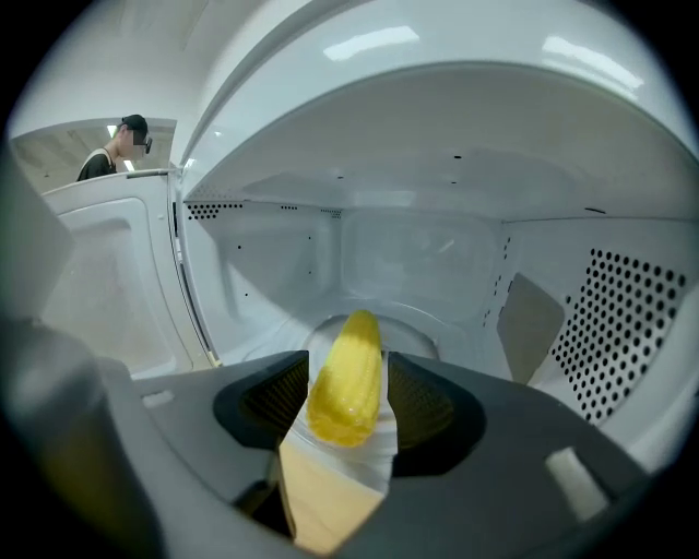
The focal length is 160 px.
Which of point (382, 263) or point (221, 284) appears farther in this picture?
point (382, 263)

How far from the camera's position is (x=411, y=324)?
24.9 centimetres

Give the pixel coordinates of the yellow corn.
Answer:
(347, 382)

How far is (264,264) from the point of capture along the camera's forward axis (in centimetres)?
22.4

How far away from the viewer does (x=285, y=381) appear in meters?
0.067

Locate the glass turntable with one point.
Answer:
[411, 326]

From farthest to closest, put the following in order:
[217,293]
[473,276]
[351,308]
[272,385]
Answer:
[351,308]
[473,276]
[217,293]
[272,385]

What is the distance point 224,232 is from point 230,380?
6.55 inches

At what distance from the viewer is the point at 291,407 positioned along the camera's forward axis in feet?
0.237

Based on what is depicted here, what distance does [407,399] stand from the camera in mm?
69

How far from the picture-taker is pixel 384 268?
0.301 meters

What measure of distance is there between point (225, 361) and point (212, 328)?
0.048m

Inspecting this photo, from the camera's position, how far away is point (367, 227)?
0.299 metres

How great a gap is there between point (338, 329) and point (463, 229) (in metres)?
0.244

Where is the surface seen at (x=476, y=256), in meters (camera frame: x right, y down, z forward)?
(0.194, -0.031, 0.213)

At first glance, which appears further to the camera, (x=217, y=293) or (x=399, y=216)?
(x=399, y=216)

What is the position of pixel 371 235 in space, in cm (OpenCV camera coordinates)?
(4.2, -7.6, 29.8)

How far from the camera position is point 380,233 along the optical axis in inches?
11.36

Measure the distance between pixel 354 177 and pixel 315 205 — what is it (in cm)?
11.4
